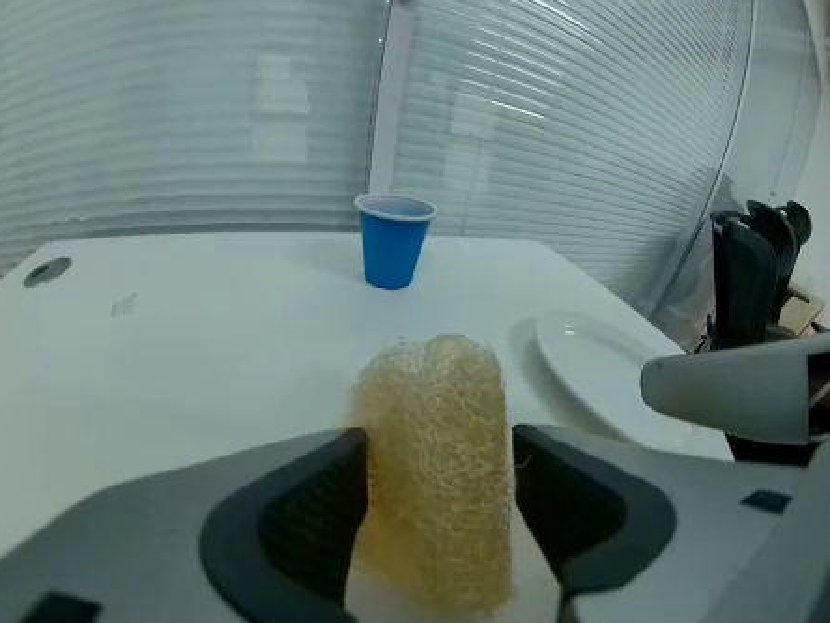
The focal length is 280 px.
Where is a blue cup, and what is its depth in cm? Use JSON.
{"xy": [395, 221], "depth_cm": 22.2}
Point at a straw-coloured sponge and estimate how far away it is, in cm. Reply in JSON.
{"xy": [429, 405], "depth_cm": 10.2}
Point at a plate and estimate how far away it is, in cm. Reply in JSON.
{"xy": [595, 362], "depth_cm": 21.3}
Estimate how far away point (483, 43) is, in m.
0.344
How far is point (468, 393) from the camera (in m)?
0.103
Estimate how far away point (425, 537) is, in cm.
8.5
